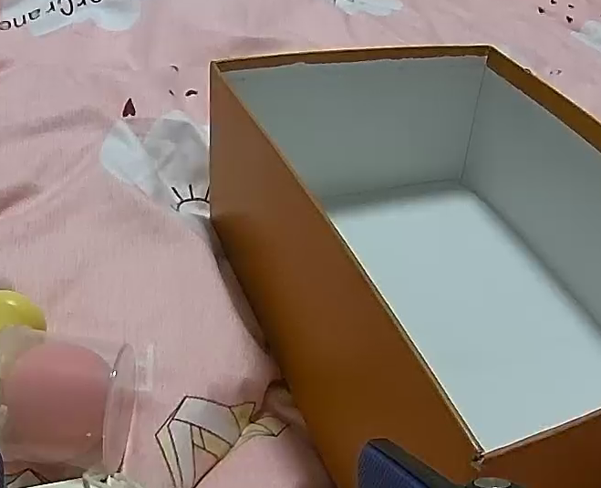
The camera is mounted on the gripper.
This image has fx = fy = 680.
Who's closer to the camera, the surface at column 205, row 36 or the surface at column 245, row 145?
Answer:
The surface at column 245, row 145 is closer.
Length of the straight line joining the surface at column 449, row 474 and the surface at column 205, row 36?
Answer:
About 21.4 inches.
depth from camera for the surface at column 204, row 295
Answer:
14.5 inches, roughly.
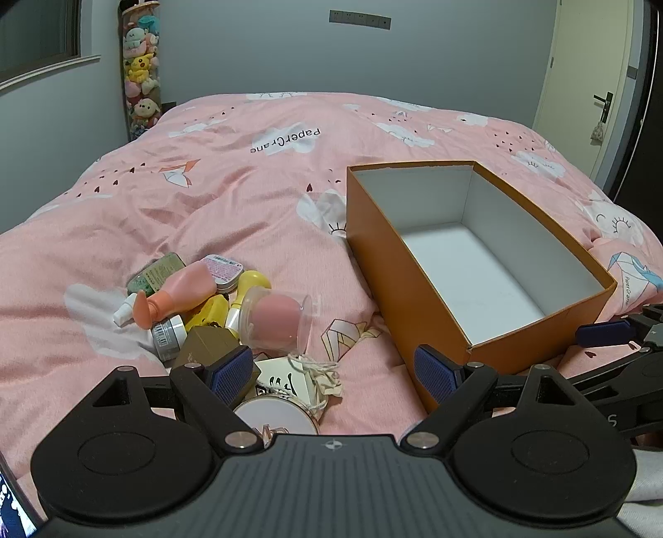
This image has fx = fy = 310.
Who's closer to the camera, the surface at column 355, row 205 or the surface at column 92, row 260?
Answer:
The surface at column 92, row 260 is closer.
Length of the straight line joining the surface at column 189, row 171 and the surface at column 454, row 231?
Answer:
About 19.6 inches.
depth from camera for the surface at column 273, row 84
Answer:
72.8 inches, roughly.
